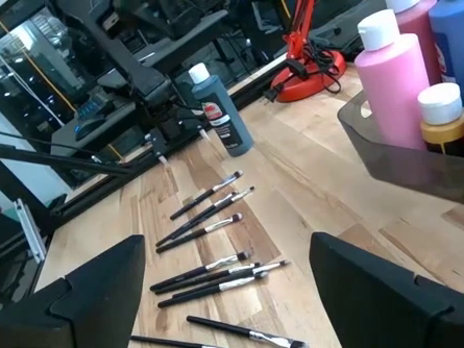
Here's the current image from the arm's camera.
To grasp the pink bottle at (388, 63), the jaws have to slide right.
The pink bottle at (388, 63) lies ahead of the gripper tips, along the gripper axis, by 0.191 meters.
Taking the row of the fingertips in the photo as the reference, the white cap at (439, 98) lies above it.
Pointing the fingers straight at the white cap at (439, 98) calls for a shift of 0.171 meters right and 0.030 meters up.
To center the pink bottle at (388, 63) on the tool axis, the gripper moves 0.138 meters right and 0.055 meters up.
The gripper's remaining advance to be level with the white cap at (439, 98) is 0.169 meters.
